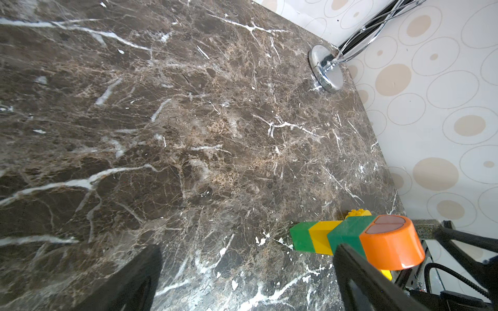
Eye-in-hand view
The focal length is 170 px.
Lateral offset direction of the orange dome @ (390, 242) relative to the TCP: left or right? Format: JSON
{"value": "right"}
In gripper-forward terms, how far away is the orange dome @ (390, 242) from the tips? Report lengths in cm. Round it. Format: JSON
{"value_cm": 5}
